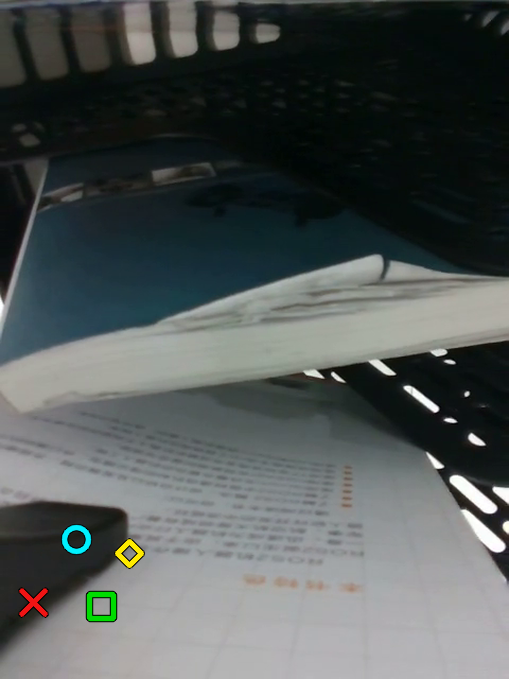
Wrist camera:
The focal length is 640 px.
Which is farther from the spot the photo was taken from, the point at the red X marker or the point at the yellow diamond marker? the point at the yellow diamond marker
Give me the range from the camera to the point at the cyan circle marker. 9.0 centimetres
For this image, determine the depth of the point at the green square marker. 9.4 centimetres
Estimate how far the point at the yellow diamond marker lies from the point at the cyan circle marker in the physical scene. 2.5 centimetres
